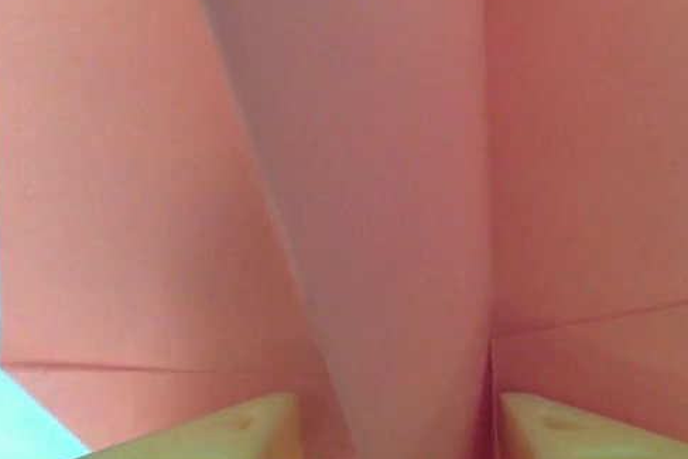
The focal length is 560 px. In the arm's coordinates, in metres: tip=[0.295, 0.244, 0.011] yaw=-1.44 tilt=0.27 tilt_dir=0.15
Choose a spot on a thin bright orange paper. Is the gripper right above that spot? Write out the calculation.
Thin bright orange paper: at (514, 110)
Spot straight below the gripper: (401, 419)
Offset right in the picture ≈ 0.018 m
Offset up in the picture ≈ 0.051 m
Picture right, in the arm's axes = (cos(yaw), sin(yaw)) = (cos(-1.44), sin(-1.44)) = (0.130, -0.991)
Picture up, in the arm's axes = (-sin(yaw), cos(yaw)) = (0.991, 0.130)
Move = offset right * picture right + offset up * picture up = 0.018 * (0.130, -0.991) + 0.051 * (0.991, 0.130) = (0.053, -0.011) m
Target = tip + move = (0.295, 0.244) + (0.053, -0.011) = (0.348, 0.233) m
Length of the move = sqrt(0.053^2 + (-0.011)^2) = 0.054 m
Lined up (within 0.02 m)? 0.054 >= 0.02, so no
